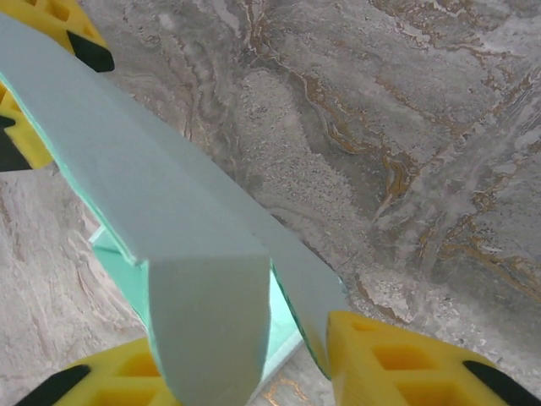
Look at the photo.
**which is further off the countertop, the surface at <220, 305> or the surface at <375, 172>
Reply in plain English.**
It's the surface at <220, 305>.

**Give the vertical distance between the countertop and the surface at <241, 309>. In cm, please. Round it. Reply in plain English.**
Its height is 16 cm.

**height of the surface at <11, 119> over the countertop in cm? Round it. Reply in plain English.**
It's 14 cm up.

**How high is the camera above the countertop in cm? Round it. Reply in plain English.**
The camera is at 22 cm.

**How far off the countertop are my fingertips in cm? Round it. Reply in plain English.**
I'd estimate 12 cm.

